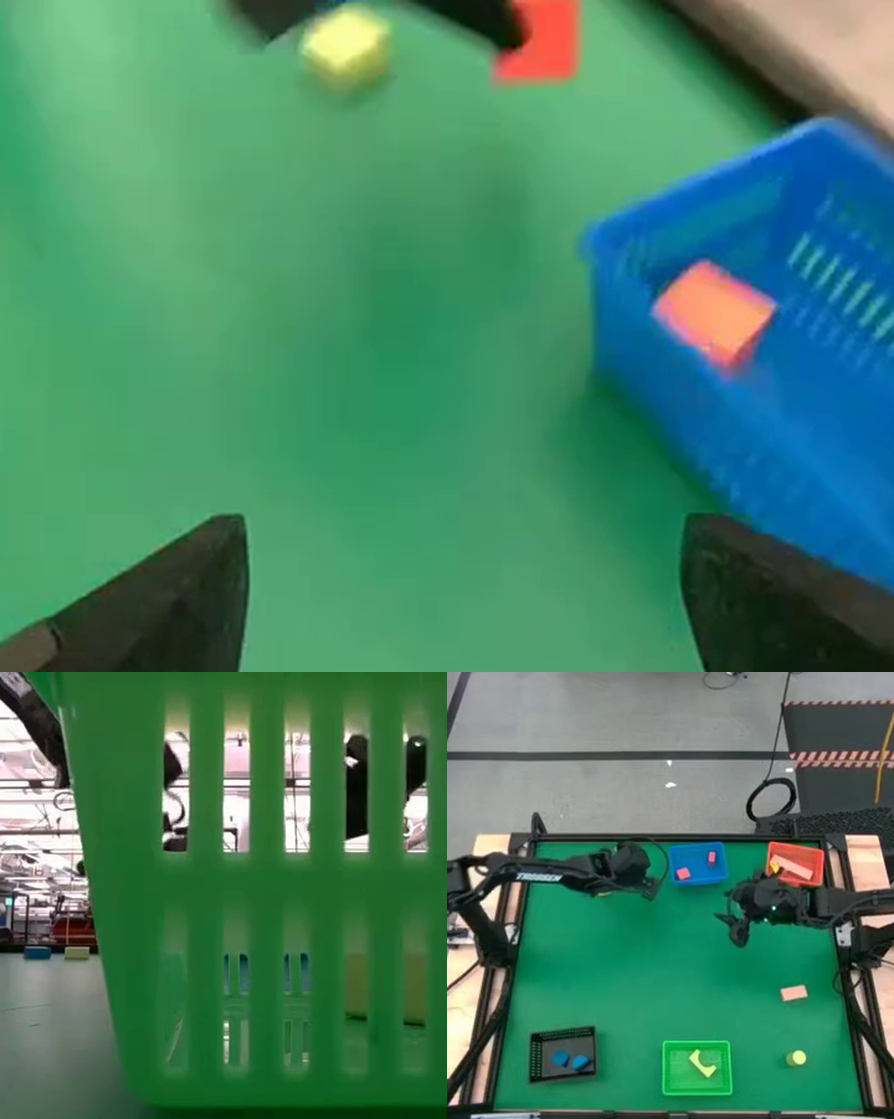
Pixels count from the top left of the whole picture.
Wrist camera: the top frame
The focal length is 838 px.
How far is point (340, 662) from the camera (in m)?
0.24
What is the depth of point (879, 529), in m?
0.20
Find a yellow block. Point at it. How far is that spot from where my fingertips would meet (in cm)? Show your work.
Where the fingertips would meet: at (462, 544), depth ≈ 10.9 cm
Yellow block: at (344, 48), depth ≈ 38.6 cm
Ahead = object depth − fingertip depth = 38.6 − 10.9 = 27.7 cm
Right of the fingertips ≈ -2.8 cm
Down from the fingertips ≈ -18.2 cm
Distance = √(ahead² + right² + down²) = √(27.7² + (-2.8)² + (-18.2)²) = 33.3 cm
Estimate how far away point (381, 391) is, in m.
0.30
